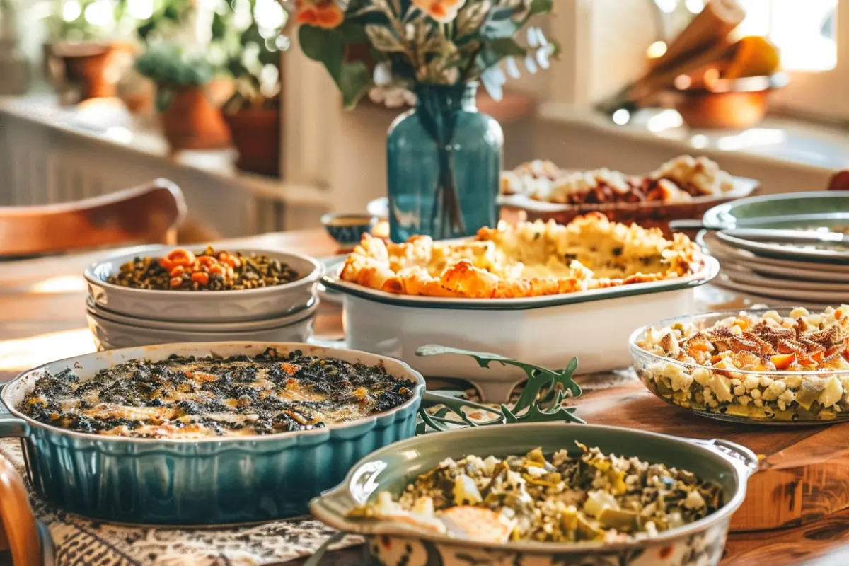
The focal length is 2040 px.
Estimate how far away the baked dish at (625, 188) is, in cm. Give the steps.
Opposite edges: (500, 184), (731, 177)
Real size ≈ 25.9 cm
Apparent size = √((731 − 500)² + (184 − 177)²) = 231 px
Distance from the camera = focal length × real size ÷ apparent size = 2040 × 25.9 ÷ 231 = 228.7 cm
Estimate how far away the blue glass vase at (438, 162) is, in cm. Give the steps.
Opposite edges: (445, 85), (445, 238)
Real size ≈ 15.9 cm
Apparent size = 238 − 85 = 153 px
Distance from the camera = focal length × real size ÷ apparent size = 2040 × 15.9 ÷ 153 = 212.0 cm
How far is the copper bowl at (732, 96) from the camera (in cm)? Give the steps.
Opposite edges: (677, 83), (788, 83)
Real size ≈ 15.8 cm
Apparent size = 788 − 677 = 111 px
Distance from the camera = focal length × real size ÷ apparent size = 2040 × 15.8 ÷ 111 = 290.4 cm
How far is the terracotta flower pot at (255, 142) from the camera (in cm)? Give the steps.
Opposite edges: (260, 108), (260, 175)
Real size ≈ 11.8 cm
Apparent size = 175 − 108 = 67 px
Distance from the camera = focal length × real size ÷ apparent size = 2040 × 11.8 ÷ 67 = 359.3 cm
